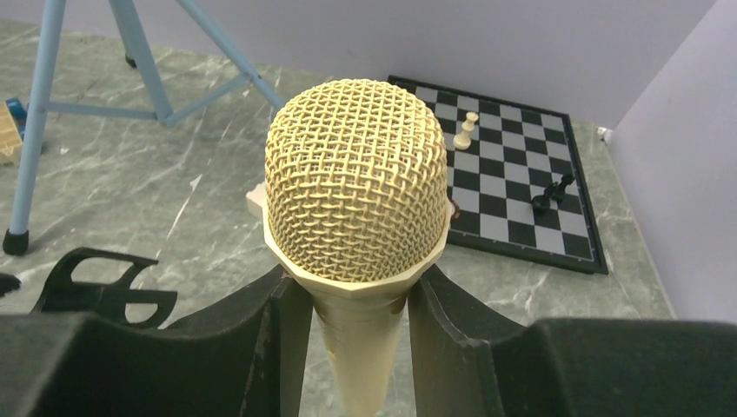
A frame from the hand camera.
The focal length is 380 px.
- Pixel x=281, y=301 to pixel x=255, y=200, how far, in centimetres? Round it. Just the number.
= 36
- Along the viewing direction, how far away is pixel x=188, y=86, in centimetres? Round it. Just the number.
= 59
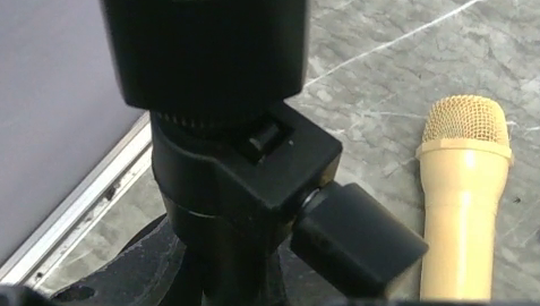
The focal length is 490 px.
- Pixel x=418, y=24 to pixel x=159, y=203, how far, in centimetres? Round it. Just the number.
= 21
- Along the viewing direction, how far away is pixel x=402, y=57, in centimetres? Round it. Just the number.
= 32
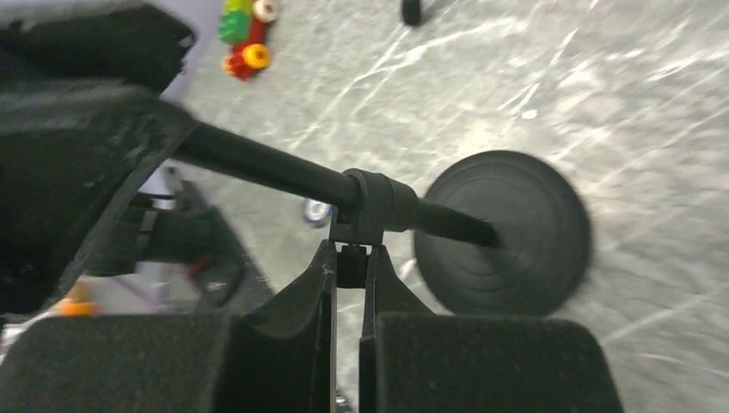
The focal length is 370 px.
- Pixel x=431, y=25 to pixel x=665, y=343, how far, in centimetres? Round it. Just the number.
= 28
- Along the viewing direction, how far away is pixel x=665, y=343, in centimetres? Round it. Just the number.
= 19
